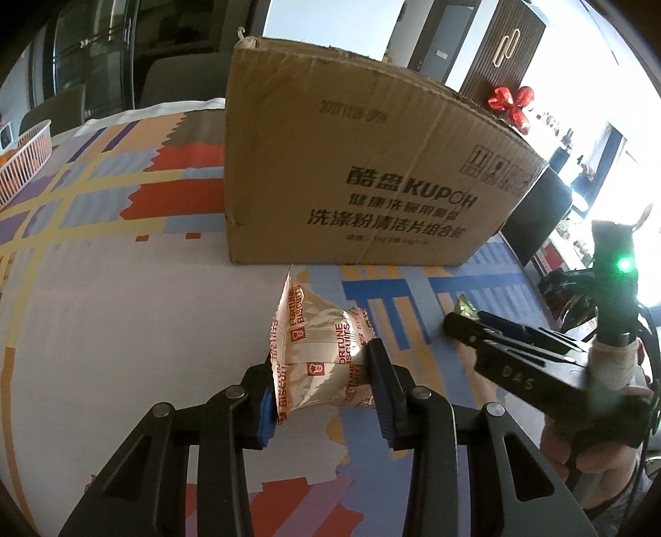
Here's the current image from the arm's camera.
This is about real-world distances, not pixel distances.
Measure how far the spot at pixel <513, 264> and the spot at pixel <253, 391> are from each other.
About 36.3 cm.
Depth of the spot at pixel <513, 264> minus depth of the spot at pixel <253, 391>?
About 21.2 cm.
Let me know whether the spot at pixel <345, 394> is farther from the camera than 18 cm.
Nope.
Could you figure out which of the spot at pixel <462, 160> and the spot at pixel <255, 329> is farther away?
The spot at pixel <255, 329>.
